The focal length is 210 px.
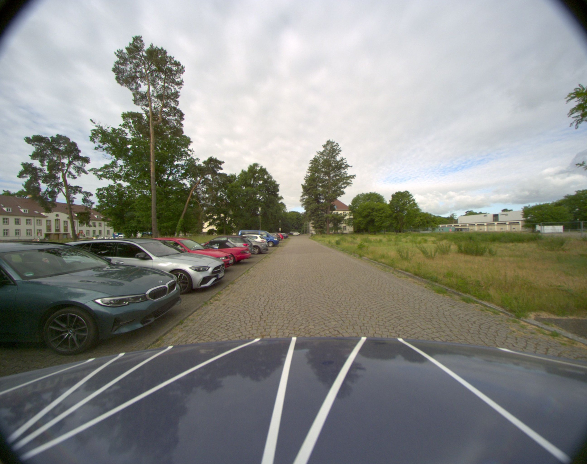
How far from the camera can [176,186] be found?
44.2 m

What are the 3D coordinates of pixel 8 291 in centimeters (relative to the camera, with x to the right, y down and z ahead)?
(-385, 77, 277)

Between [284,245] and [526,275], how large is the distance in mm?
23596

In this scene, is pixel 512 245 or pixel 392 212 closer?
pixel 512 245

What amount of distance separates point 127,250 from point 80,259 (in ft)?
4.59

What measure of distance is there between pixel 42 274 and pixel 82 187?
56837mm

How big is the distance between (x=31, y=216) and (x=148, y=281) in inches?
4576

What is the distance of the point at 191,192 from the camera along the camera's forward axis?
4588cm

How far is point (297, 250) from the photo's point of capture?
59.7 feet

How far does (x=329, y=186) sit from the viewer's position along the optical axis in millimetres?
63867

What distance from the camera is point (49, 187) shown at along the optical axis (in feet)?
127

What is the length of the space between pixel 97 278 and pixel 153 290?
1.01 meters

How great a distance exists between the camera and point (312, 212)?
66740 mm

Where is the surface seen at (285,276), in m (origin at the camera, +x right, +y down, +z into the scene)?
(-0.36, 1.61, 7.87)

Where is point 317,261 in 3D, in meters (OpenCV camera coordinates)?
(1.24, 1.45, 11.03)

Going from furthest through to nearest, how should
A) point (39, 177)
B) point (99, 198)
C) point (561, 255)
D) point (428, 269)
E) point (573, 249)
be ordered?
point (99, 198) > point (39, 177) > point (573, 249) > point (561, 255) > point (428, 269)

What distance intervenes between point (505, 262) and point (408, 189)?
49988 mm

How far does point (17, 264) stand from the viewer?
319 centimetres

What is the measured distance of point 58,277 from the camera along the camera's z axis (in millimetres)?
4155

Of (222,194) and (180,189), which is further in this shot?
(222,194)

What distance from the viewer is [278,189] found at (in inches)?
2889

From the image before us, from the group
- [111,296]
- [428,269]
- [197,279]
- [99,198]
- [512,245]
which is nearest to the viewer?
[111,296]
